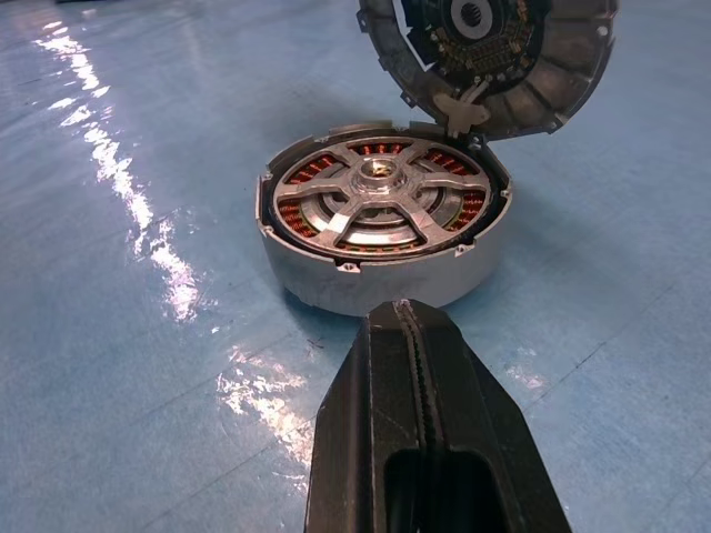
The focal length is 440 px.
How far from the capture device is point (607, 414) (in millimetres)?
130

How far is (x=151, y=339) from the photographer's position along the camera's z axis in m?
0.167

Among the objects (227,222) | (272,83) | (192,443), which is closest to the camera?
(192,443)

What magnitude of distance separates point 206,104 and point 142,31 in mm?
256

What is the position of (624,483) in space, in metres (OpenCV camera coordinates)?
(0.074, 0.059, 0.117)

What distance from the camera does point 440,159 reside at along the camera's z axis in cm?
18.4

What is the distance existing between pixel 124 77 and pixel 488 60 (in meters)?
0.346

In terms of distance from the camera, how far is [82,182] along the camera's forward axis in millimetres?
260

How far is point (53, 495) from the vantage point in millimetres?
128

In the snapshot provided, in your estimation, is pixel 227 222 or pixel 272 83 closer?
pixel 227 222

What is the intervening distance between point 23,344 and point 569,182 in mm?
251

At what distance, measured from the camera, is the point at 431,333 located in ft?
0.263

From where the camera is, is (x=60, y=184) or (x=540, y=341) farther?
(x=60, y=184)

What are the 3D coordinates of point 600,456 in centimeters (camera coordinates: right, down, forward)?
(7.0, 5.4, 12.2)

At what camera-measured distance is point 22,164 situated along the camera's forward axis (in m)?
0.286

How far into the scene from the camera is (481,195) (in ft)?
0.538

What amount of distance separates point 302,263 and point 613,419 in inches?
4.18
